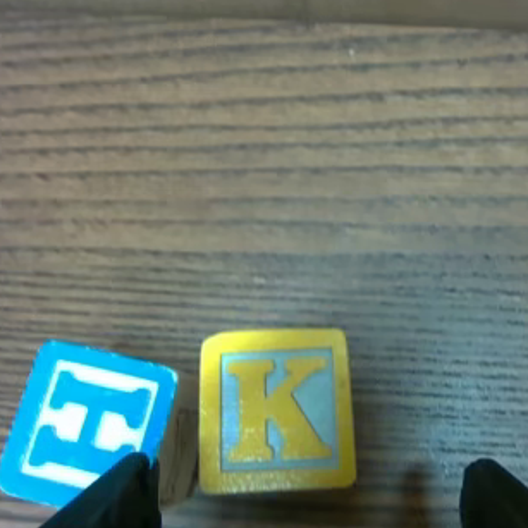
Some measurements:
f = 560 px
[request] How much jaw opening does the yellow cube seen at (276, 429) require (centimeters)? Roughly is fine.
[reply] About 3 centimeters.
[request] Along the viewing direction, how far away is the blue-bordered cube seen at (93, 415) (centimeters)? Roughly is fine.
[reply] Roughly 11 centimeters.
